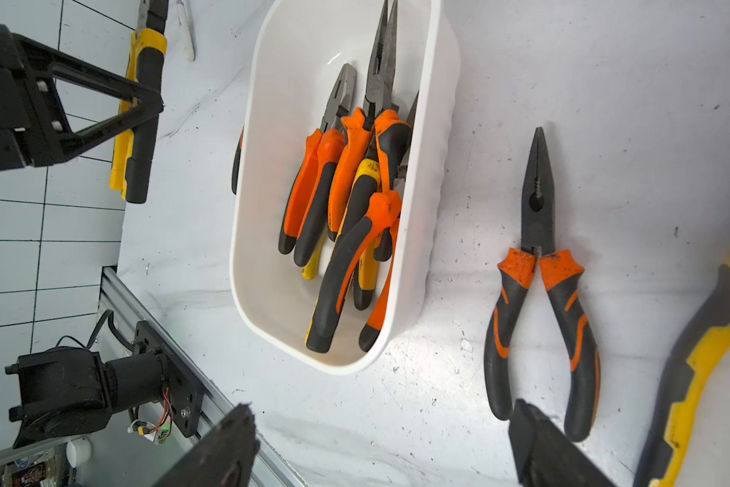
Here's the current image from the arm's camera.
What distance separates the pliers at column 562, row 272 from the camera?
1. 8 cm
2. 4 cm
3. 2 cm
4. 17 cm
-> 4
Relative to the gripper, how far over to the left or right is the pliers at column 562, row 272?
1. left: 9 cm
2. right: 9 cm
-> 2
